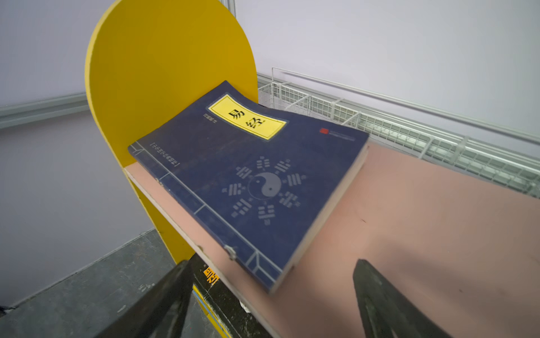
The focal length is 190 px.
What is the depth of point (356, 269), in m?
0.093
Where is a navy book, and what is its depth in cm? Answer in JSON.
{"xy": [251, 181], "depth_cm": 14.5}
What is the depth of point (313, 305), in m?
0.100
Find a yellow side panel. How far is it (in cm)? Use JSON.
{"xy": [163, 73], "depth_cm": 18.7}
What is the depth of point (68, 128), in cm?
40.7
